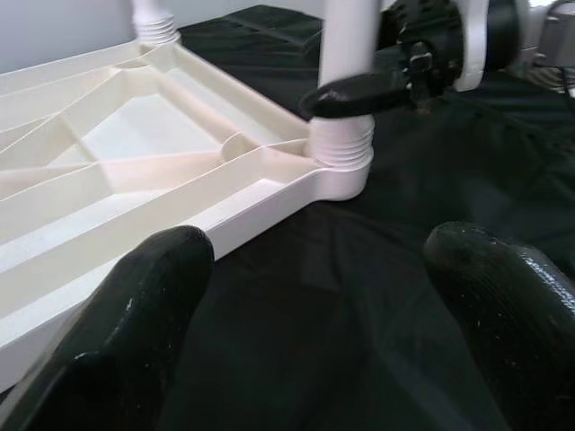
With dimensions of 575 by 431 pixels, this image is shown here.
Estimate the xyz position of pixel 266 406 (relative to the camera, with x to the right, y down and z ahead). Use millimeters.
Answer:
(-12, 90, 171)

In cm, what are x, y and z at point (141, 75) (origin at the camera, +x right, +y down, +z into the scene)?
(-15.1, -14.1, 36.5)

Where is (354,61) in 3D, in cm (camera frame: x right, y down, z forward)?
(3.7, -9.0, 21.1)

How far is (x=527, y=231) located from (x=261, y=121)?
0.744 feet

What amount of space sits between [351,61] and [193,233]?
0.168 metres

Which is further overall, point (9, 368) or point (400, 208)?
point (400, 208)

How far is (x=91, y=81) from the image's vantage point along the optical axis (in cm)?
35.1

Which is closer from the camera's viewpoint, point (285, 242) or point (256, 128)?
point (285, 242)

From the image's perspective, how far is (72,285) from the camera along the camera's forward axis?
0.694 ft

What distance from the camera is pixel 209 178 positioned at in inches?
9.77

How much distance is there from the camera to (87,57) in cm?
37.8

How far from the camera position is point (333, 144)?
0.243m

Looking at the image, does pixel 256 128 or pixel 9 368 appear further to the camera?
pixel 256 128

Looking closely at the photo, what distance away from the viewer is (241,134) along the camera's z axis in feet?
0.929

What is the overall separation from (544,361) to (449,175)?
9.95 inches

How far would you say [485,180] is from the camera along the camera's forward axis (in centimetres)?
28.8

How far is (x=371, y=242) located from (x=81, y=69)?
0.340 m

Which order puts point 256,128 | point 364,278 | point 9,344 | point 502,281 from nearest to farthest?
point 502,281 → point 9,344 → point 364,278 → point 256,128

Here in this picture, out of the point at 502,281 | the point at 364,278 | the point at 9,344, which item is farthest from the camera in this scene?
the point at 364,278

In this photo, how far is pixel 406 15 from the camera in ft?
0.710

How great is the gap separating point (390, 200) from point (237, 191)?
0.112 meters

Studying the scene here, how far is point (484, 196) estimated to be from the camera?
27.4 centimetres

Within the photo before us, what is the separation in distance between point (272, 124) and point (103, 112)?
15.5cm
